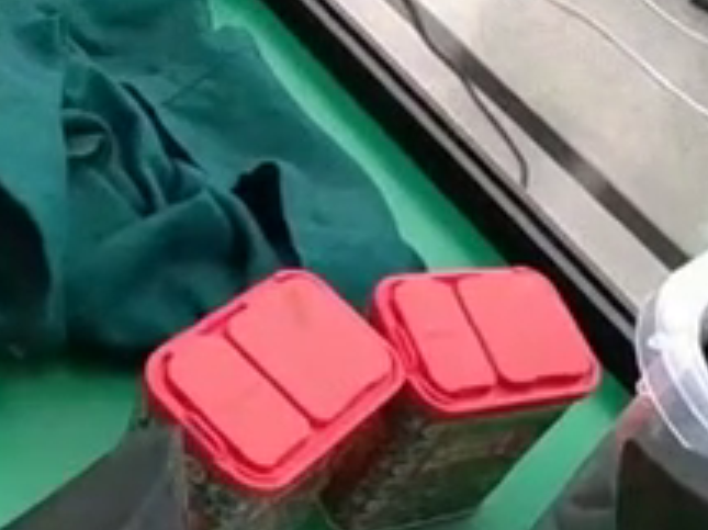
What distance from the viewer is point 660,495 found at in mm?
96

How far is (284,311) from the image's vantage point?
0.293 metres

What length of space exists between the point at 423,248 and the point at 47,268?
7.56 inches

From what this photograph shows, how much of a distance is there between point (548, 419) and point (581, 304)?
0.429ft

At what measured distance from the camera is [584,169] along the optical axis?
6.831 ft

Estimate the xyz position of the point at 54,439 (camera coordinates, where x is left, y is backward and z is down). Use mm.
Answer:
(95, -333, 55)

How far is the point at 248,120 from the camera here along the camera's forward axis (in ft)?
1.383

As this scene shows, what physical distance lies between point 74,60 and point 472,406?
0.619 ft

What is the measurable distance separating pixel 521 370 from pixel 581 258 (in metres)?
0.158

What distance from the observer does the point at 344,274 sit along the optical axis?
36.1 cm

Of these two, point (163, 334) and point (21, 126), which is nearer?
point (21, 126)

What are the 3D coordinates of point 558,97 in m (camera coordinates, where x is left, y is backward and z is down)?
(-0.414, -2.213, -0.342)

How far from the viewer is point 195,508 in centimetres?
27.3

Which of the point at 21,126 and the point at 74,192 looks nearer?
the point at 21,126

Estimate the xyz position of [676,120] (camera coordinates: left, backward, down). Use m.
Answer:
(-0.686, -2.318, -0.308)

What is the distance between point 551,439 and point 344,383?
154 mm

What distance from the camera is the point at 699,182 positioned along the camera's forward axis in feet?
7.201

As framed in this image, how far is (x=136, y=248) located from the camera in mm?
338

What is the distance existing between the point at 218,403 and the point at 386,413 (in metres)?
0.062

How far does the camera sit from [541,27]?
93.40 inches
